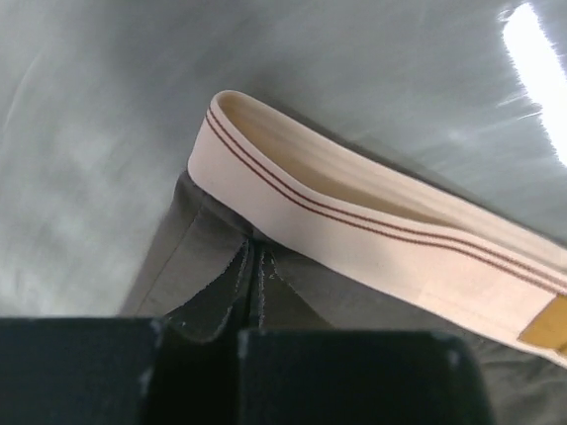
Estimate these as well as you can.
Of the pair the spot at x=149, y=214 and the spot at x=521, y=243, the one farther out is the spot at x=149, y=214.
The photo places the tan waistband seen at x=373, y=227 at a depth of 13cm.
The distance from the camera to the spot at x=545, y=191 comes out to 12cm.
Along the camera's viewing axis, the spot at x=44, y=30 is 12cm out.
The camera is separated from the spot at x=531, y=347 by 14cm.
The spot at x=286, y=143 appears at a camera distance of 12cm.
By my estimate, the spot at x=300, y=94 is 12cm from the camera.
